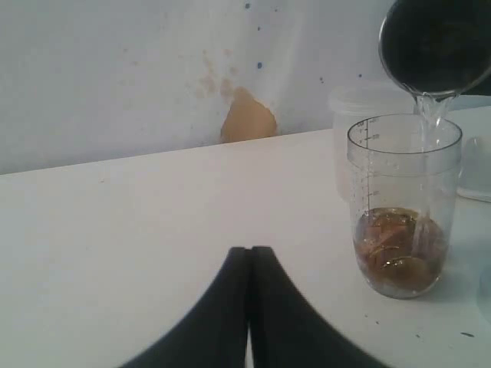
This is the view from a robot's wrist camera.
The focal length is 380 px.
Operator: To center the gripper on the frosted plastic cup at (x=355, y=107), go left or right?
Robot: right
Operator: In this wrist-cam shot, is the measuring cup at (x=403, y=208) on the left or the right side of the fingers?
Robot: right
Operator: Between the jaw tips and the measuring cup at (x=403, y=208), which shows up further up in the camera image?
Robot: the measuring cup at (x=403, y=208)
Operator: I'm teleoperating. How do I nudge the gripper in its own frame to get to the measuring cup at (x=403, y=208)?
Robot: right: 12.1 cm; down: 6.1 cm; forward: 16.2 cm
